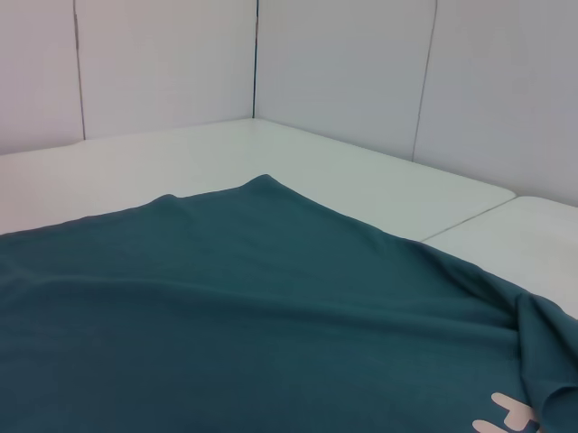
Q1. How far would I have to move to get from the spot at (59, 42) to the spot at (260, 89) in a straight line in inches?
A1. ~17 inches

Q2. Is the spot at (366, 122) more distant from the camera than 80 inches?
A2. no

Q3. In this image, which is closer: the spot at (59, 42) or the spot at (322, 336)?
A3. The spot at (322, 336) is closer.

